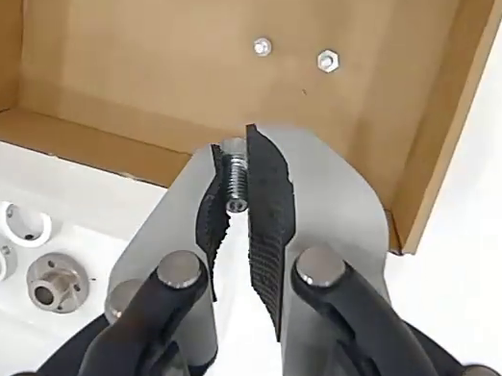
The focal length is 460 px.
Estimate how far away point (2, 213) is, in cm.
39.6
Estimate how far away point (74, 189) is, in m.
0.38
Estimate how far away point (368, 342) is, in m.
0.07
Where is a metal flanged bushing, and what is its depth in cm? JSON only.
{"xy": [53, 281], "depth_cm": 38.1}
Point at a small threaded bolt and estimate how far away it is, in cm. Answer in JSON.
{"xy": [233, 180], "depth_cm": 12.7}
